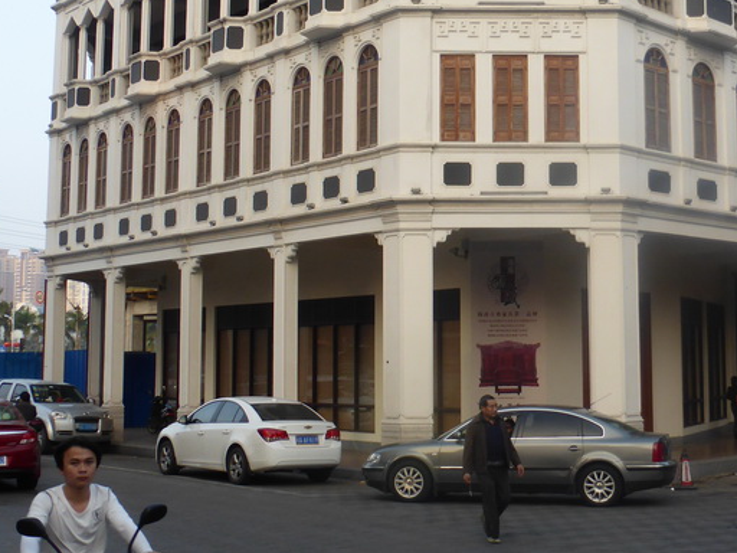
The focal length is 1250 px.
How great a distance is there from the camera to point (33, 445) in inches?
781

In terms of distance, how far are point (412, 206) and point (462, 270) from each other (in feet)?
11.4

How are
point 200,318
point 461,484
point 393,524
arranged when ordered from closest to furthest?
point 393,524
point 461,484
point 200,318

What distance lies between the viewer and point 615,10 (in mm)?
23416

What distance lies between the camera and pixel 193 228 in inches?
1216

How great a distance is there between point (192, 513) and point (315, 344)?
1478 cm

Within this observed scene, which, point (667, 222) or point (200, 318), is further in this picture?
point (200, 318)

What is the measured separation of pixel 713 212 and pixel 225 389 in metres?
15.8

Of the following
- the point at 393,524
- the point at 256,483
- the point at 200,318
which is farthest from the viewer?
the point at 200,318

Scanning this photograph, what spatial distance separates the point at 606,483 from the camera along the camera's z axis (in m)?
18.2

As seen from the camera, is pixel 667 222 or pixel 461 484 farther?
pixel 667 222

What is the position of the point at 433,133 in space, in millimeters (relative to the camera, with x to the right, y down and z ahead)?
(1252, -2753, 24015)

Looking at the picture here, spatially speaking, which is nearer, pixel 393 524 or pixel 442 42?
pixel 393 524

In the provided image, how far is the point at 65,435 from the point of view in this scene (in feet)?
96.3

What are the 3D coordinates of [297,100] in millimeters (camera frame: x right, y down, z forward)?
(-1553, -3865, 27591)

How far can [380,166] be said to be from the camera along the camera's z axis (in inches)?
965

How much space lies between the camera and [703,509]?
57.1 ft

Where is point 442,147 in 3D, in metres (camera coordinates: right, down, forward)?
(1.41, -2.47, 23.92)

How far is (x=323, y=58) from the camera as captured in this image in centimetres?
2656

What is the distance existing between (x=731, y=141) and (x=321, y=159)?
864cm

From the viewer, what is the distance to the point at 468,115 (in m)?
24.1

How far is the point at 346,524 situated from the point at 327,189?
11.4 metres

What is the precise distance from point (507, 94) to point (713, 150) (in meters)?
4.90
